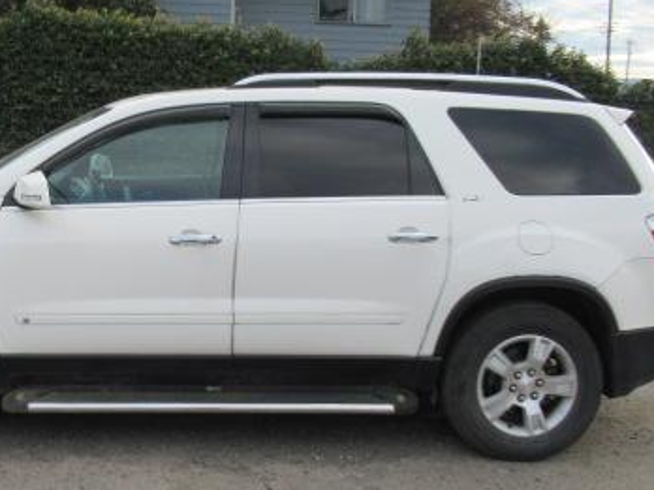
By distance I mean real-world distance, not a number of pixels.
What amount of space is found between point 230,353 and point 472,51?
1084 centimetres

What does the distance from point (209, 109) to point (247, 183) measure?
0.44 meters

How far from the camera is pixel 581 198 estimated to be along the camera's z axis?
4.92m

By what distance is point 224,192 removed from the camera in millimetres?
4704

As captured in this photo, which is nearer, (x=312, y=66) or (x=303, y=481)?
(x=303, y=481)

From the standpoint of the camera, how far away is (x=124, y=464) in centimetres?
460

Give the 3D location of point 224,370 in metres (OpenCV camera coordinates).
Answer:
(-0.50, 0.61, 4.71)

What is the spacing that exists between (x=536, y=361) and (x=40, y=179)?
8.30 feet

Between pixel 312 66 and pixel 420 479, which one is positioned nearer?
pixel 420 479

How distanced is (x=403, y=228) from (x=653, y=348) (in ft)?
4.52

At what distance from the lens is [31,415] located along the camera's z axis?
5.21m

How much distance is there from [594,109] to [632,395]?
1.98 meters

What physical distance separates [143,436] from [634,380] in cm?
246

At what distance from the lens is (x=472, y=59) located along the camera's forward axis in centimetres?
1465

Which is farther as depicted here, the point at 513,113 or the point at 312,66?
the point at 312,66

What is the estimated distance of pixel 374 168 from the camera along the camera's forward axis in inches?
190

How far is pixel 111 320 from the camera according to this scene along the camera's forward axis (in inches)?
180

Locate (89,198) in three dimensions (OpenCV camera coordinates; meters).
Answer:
(-1.15, -0.23, 4.66)

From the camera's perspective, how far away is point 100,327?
15.0 feet

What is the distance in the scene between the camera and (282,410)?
4.67 metres

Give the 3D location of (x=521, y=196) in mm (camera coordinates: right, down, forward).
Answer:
(943, -239, 4869)
